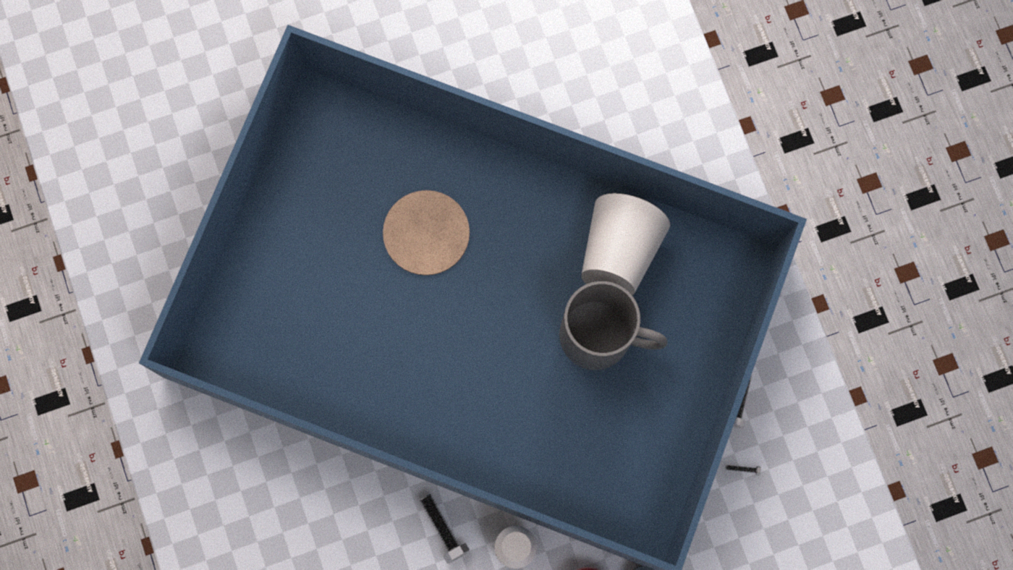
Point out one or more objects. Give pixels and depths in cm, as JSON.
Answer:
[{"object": "mug", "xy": [603, 326], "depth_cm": 164.9}, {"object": "bottle", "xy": [515, 547], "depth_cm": 150.1}]

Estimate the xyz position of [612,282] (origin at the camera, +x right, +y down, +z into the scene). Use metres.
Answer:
(0.116, -0.003, 1.593)

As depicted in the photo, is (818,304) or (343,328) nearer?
(343,328)

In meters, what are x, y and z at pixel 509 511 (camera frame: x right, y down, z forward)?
(0.003, 0.240, 1.553)

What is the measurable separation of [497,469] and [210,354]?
0.35m

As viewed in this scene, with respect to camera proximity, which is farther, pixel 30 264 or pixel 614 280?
pixel 30 264

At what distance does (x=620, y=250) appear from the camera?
157.8cm

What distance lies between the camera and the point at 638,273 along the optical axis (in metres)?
1.59

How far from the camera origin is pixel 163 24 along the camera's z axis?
1.72 metres

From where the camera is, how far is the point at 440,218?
1.67 metres

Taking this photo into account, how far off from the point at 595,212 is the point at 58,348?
1.15 meters

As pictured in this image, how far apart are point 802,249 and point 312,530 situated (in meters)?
1.14

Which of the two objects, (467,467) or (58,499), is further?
(58,499)

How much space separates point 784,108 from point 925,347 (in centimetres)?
46.5

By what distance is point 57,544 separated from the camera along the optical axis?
2.33 m

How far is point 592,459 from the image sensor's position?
162.4 centimetres

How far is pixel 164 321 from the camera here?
60.29 inches

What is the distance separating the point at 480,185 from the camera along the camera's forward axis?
1.68 meters
